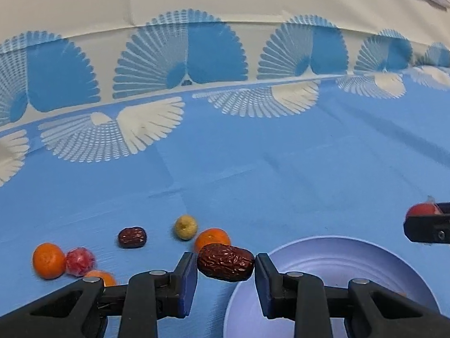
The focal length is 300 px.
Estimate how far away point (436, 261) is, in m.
0.281
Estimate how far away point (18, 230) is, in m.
0.324
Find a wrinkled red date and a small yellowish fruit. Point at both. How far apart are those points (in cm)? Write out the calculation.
Wrinkled red date: pixel (223, 262), depth: about 14.4 cm
Small yellowish fruit: pixel (185, 227), depth: about 32.4 cm
Gap in the image plane: about 4.4 cm
Depth gap = 32.4 - 14.4 = 18.0 cm
Total distance = sqrt(gap in the image plane^2 + depth gap^2) = sqrt(4.4^2 + 18.0^2) = 18.5 cm
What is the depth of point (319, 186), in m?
0.387
